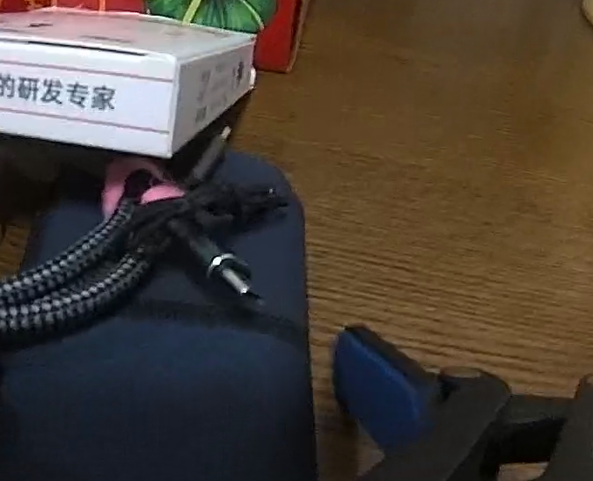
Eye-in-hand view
> If you measured from the camera, how much farther would the spot at (143, 285) be than the spot at (464, 462) (centimetres)? Number only.
6
> From the camera's point of view, is the spot at (50, 86) more than 5.3cm away? Yes or no?
yes
> camera to the spot at (324, 232) distance pls
Answer in centimetres. Number only.
21
> Estimate the distance from the camera to the spot at (448, 411). Answer in centimetres. Number only.
9
> camera to the spot at (341, 342) distance pls
Answer in centimetres. Number only.
14
> I want to know how far the spot at (50, 86) is from the spot at (324, 232). Answer in centimetres. Number only.
10
> How far from the camera would you say the spot at (262, 412) is (centimetres)? Number only.
12
